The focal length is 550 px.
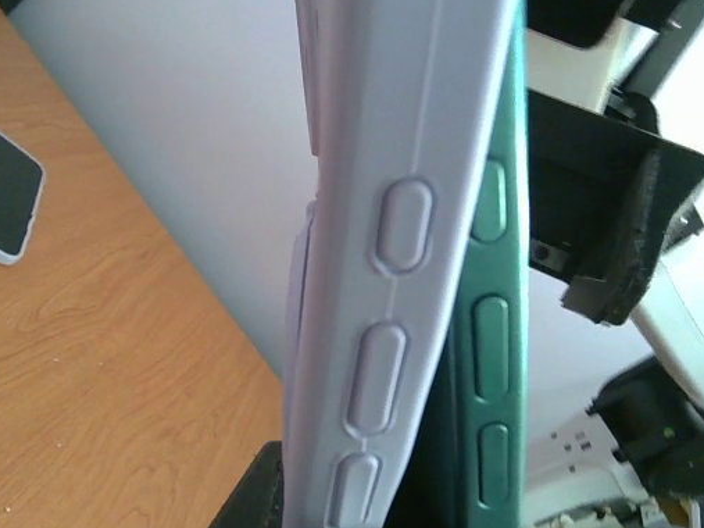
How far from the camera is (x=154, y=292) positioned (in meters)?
0.620

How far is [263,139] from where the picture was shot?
73.7cm

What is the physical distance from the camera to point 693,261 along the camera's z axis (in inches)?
13.16

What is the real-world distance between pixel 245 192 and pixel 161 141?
5.37 inches

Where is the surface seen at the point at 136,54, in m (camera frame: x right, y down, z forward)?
(-0.290, -0.282, 0.716)

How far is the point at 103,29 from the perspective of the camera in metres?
0.710

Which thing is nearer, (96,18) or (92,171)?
(92,171)

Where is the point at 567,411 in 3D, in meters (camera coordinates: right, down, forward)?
(0.314, 0.217, 0.810)

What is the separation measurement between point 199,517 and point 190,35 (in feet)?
1.913

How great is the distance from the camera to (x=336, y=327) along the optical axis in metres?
0.044

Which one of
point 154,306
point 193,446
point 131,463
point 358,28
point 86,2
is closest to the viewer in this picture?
point 358,28

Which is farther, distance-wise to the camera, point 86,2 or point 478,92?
point 86,2

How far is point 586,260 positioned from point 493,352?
0.187m

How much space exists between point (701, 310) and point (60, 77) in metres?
0.784

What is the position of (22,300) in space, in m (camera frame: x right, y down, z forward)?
(-0.279, 0.031, 0.439)

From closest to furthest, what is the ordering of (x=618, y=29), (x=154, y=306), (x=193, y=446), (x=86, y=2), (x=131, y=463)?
(x=618, y=29), (x=131, y=463), (x=193, y=446), (x=154, y=306), (x=86, y=2)

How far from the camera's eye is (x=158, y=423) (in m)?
0.505

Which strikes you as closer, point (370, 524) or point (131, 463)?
point (370, 524)

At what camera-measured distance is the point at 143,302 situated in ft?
1.936

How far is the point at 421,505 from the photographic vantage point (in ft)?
0.224

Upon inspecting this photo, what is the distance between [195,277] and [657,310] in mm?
546

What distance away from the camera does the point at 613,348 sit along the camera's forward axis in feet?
2.541

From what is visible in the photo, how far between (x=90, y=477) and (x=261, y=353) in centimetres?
42.8
